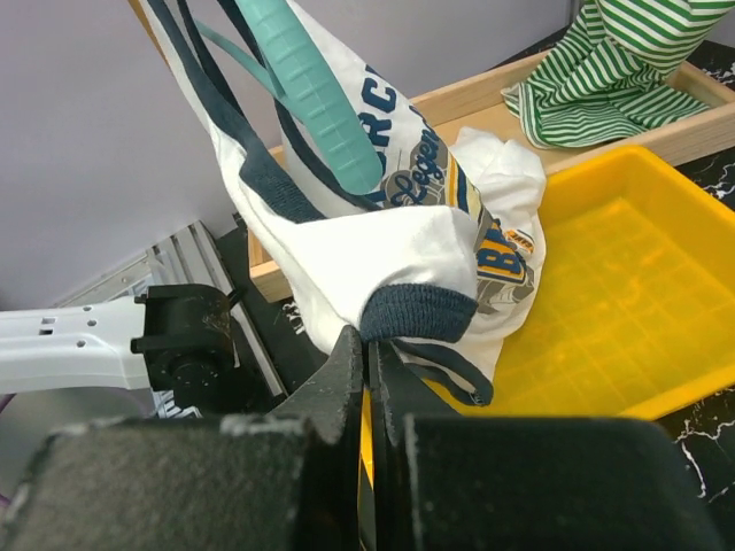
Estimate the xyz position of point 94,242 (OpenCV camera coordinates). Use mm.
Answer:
(-385, -52, 619)

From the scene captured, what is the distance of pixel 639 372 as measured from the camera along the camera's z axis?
381mm

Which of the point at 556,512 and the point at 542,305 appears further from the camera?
the point at 542,305

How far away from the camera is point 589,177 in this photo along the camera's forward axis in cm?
46.6

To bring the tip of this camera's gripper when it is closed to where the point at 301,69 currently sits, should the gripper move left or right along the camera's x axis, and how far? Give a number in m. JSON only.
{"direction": "left", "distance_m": 0.018}

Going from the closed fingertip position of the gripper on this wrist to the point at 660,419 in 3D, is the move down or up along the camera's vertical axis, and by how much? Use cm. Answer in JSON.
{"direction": "down", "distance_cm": 9.3}

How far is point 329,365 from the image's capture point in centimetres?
10.8

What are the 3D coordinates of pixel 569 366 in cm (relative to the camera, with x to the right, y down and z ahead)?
(17.6, 7.7, 40.0)

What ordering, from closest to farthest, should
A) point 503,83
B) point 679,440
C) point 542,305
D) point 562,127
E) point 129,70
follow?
point 679,440
point 542,305
point 129,70
point 562,127
point 503,83

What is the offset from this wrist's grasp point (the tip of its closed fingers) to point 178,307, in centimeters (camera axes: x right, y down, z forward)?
(-15.6, 0.2, 21.7)

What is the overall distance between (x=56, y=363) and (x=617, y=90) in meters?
0.651

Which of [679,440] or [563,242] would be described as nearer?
[679,440]

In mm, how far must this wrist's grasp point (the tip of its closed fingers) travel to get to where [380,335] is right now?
21

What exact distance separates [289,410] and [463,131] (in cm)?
57.0

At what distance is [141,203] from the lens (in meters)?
0.619

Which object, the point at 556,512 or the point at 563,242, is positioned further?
the point at 563,242

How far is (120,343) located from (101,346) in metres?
0.013

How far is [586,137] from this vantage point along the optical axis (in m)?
0.545

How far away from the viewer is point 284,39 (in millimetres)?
126

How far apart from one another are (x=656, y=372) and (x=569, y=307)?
9.3 cm

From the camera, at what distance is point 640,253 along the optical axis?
0.451m

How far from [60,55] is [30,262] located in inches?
10.75

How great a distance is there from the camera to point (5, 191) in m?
0.529

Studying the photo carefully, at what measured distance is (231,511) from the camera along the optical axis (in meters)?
0.030

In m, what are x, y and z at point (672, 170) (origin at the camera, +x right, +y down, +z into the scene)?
(0.289, -0.106, 0.428)

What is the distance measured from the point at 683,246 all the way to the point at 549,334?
0.534 feet

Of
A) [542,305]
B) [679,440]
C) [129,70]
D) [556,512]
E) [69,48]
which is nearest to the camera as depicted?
[556,512]
